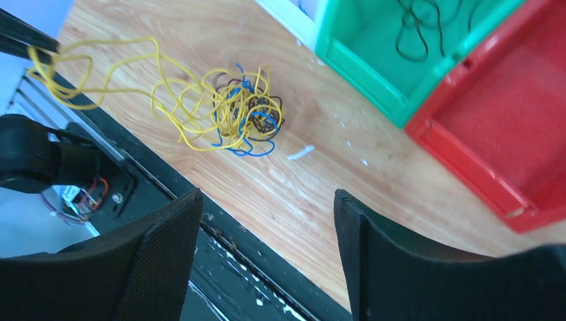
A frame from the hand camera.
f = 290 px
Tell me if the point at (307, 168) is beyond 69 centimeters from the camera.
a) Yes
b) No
b)
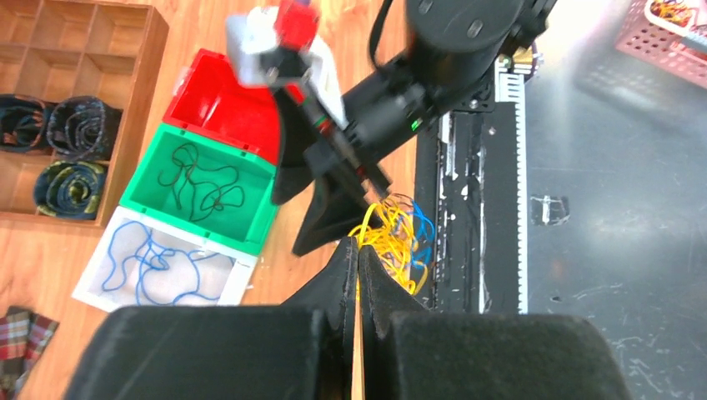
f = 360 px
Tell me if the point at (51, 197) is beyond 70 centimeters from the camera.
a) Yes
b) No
b)
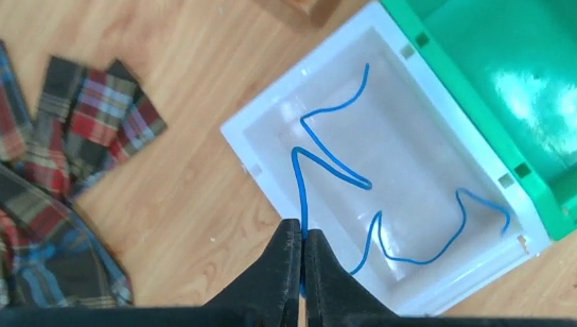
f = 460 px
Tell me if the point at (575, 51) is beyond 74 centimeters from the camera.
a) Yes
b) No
b)
